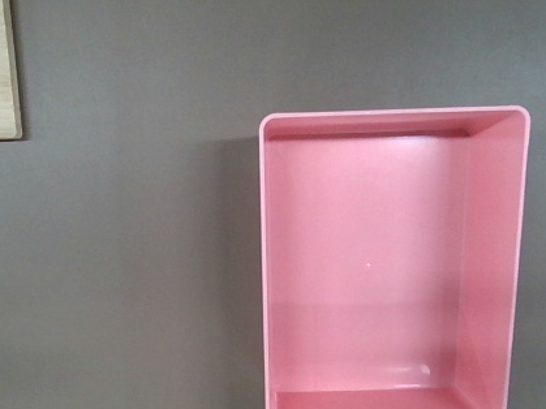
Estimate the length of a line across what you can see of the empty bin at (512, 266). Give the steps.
Real span ~ 25.6 cm
Edge pixels: (262, 277), (517, 272)
Span in pixels = sqrt((517 - 262)**2 + (277 - 272)**2) = 255 px
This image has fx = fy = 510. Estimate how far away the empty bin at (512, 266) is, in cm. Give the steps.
Distance from the camera = focal length * real span / span in pixels = 510 * 25.6 / 255 = 51.2 cm
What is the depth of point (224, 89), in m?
0.537
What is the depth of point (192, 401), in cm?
61.0
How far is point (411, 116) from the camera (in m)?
0.456
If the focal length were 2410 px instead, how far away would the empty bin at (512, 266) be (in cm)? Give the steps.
Distance from the camera = focal length * real span / span in pixels = 2410 * 25.6 / 255 = 241.9 cm
